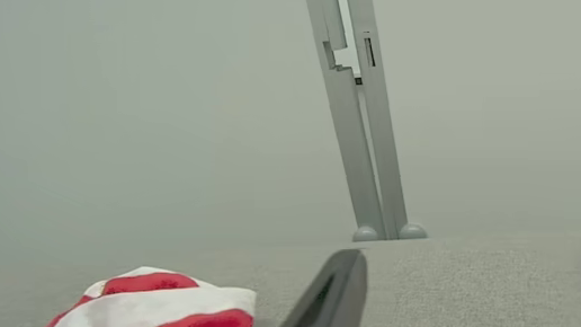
Work out how far the surface at (376, 17) is from the camera's viewpoint. -> About 71.4 cm.
I want to know how far the surface at (386, 290) is from the camera. -> Its depth is about 39.5 cm.
what is distance of the surface at (269, 294) to the camera -> It's 43.1 cm away.
Compare the surface at (446, 44) with the surface at (127, 245): which one is closer to the camera? -> The surface at (446, 44).
How far into the scene is the surface at (266, 51), counting from the camera? -> Looks like 78.4 cm.
